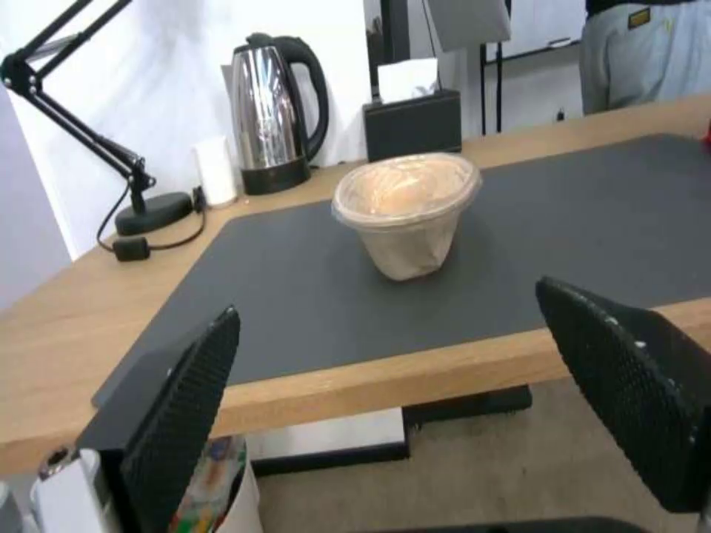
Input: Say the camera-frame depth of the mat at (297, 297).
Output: 377 millimeters
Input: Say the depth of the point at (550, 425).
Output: 1260 millimeters
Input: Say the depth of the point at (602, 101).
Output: 1176 millimeters
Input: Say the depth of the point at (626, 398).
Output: 83 millimeters
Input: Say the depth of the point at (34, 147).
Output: 887 millimeters
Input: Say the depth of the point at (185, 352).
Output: 91 millimeters
